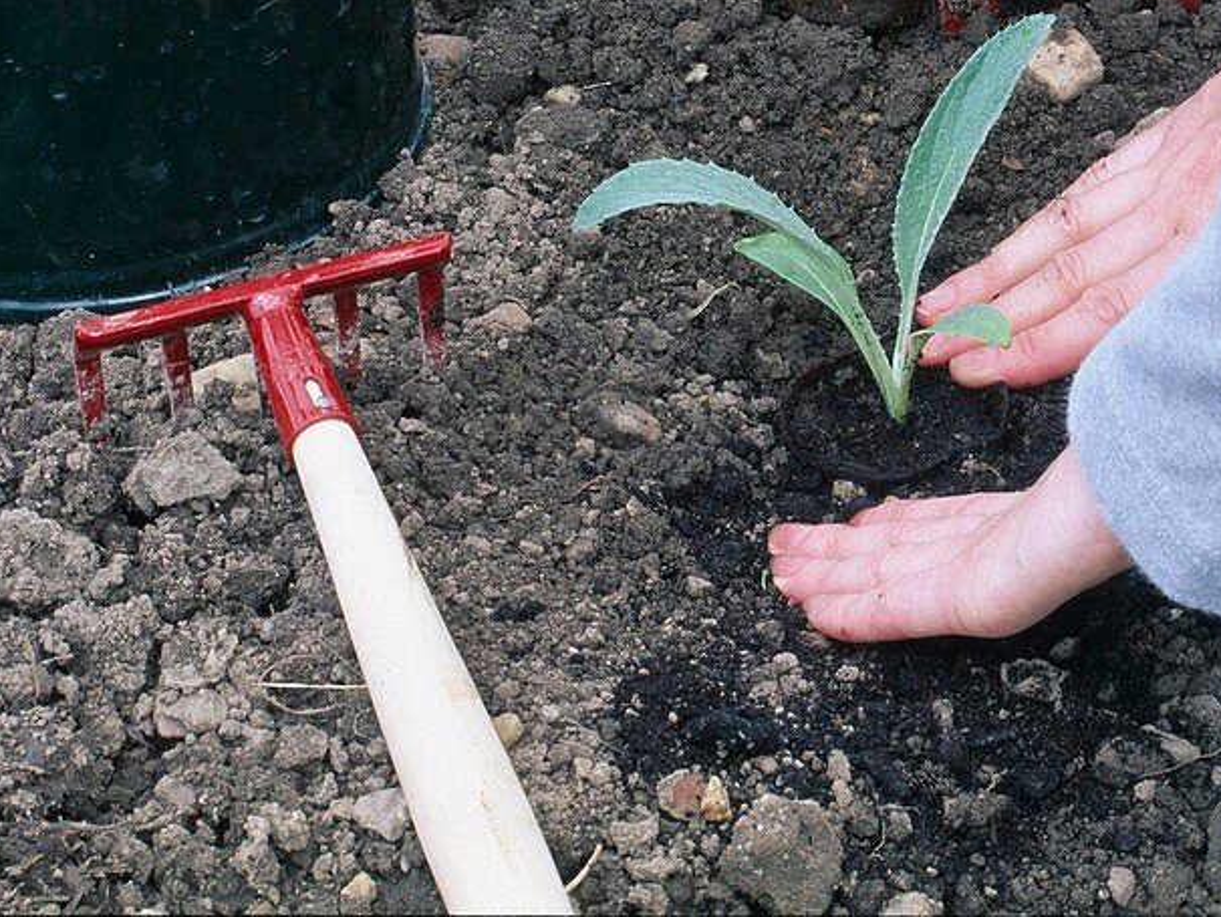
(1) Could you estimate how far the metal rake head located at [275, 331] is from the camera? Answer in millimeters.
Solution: Somewhere near 977 millimeters.
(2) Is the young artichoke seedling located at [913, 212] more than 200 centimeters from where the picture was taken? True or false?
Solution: False
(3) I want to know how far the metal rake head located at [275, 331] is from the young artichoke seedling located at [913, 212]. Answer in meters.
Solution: About 0.200 meters, straight-line.
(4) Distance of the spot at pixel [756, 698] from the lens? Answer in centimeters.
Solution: Roughly 95.1 centimeters from the viewpoint.
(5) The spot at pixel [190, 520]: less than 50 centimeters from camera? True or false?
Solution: False
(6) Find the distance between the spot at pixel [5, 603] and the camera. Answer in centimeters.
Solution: I'd say 96.4 centimeters.
